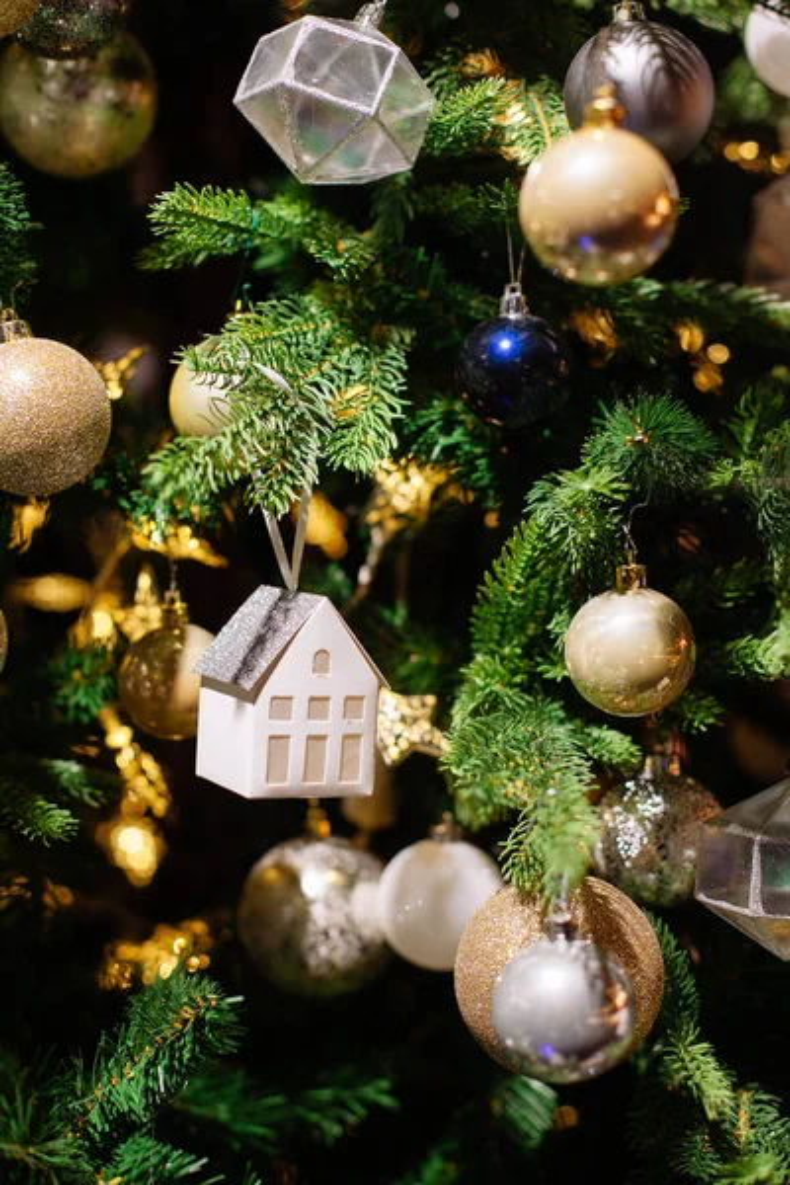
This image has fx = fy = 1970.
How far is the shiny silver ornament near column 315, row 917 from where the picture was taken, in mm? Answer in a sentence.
The camera is separated from the shiny silver ornament near column 315, row 917 by 927 millimeters.
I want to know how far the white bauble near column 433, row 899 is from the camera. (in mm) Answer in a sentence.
The estimated depth of the white bauble near column 433, row 899 from the camera is 900 millimeters.
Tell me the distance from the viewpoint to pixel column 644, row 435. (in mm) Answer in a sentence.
The camera is separated from pixel column 644, row 435 by 798 millimeters.
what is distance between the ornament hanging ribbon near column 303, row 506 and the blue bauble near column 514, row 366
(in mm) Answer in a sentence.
The ornament hanging ribbon near column 303, row 506 and the blue bauble near column 514, row 366 sit about 105 millimeters from each other.
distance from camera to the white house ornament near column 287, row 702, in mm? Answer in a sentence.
From the viewpoint of this photo, the white house ornament near column 287, row 702 is 800 millimeters away.
